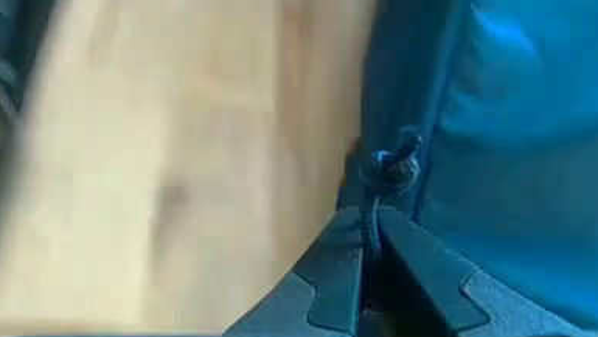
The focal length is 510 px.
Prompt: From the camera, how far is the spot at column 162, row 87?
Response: Maybe 21.4cm.

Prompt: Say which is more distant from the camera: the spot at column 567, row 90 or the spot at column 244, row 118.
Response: I think the spot at column 244, row 118.

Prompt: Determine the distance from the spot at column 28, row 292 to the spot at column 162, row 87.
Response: 9.3cm

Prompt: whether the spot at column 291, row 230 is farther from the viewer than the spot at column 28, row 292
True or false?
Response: true

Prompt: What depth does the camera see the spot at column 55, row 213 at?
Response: 17.8cm or so.

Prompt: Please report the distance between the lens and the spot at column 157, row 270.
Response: The depth is 17.9cm.

